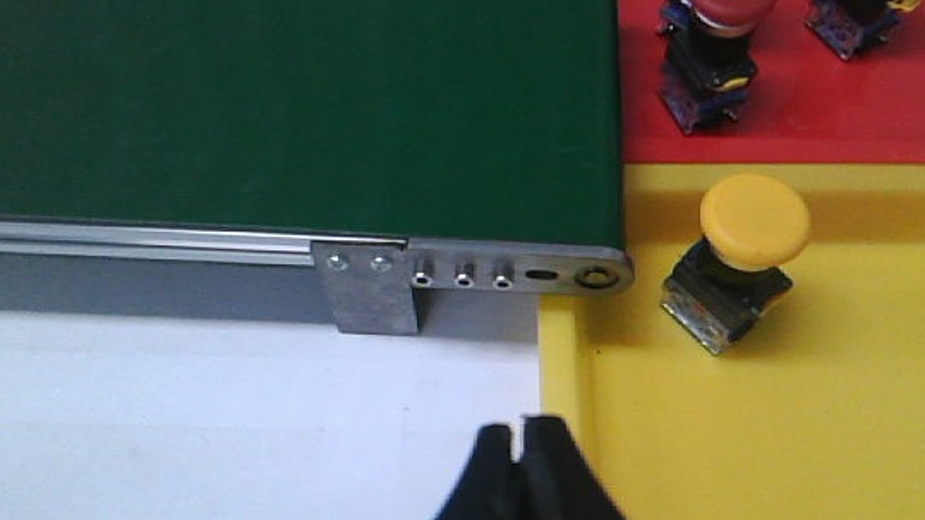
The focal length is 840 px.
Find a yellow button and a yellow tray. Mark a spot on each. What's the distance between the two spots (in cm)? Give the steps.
Yellow button: pixel (754, 220), depth ≈ 29.4 cm
Yellow tray: pixel (850, 477), depth ≈ 32.4 cm
Offset across the image ≈ 10.7 cm
Depth offset = 32.4 - 29.4 = 3.0 cm
Straight-line distance = √(offset across the image² + depth offset²) = √(10.7² + 3.0²) = 11.1 cm
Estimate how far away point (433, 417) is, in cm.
33.6
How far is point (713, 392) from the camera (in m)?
0.342
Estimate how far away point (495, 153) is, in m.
0.315
